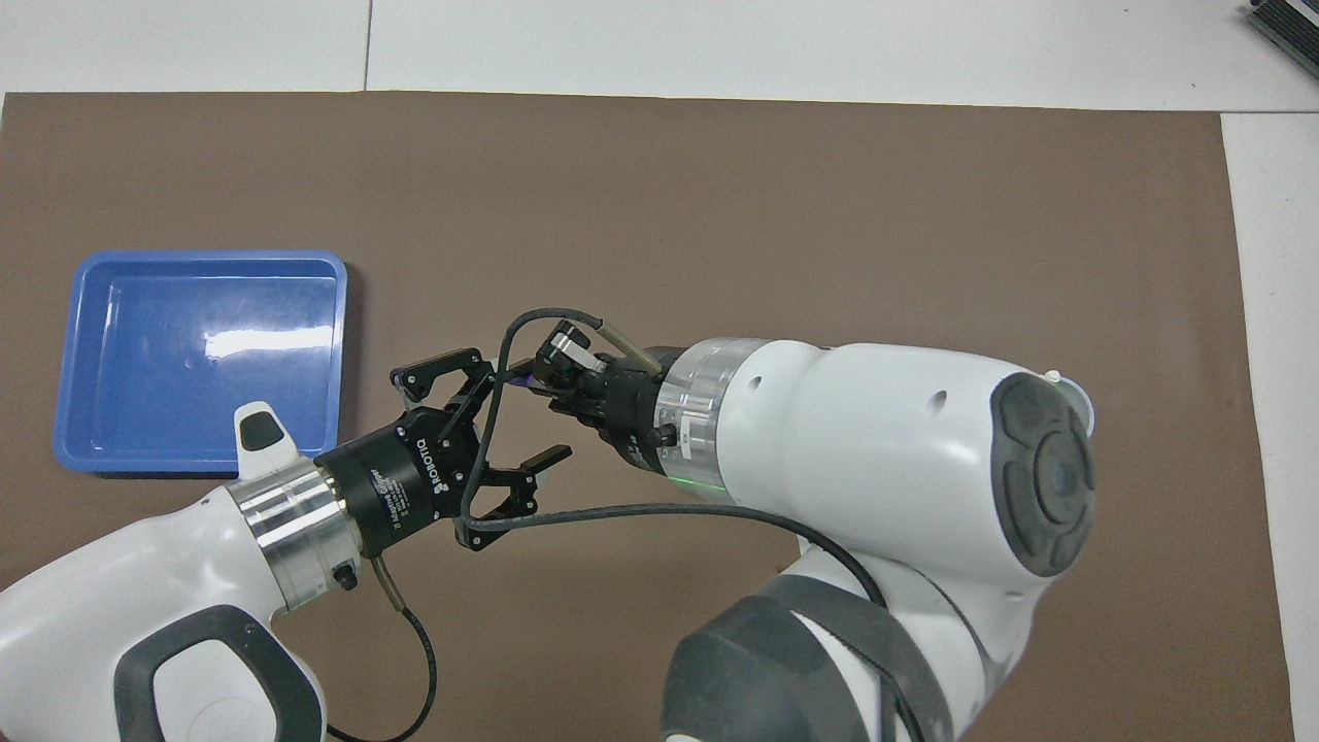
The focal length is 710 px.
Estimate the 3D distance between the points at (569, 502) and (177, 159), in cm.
68.4
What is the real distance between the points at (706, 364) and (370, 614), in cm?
66.7
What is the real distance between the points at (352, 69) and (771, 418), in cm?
88.3
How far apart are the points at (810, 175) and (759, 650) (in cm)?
77.4
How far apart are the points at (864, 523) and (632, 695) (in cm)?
64.9
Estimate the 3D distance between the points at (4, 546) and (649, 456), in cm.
92.1
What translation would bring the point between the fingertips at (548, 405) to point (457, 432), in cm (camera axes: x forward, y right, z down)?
-6.6, -5.5, 1.6
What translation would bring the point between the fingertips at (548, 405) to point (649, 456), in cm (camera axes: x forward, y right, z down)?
-18.4, 8.4, 1.9
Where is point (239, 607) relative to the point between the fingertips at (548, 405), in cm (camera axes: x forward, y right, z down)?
-17.5, -14.5, 10.4
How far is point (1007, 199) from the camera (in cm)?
92.5
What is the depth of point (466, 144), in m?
0.927
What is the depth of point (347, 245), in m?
0.894
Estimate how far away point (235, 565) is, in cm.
39.8
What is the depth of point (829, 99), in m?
0.936
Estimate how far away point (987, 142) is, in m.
0.931
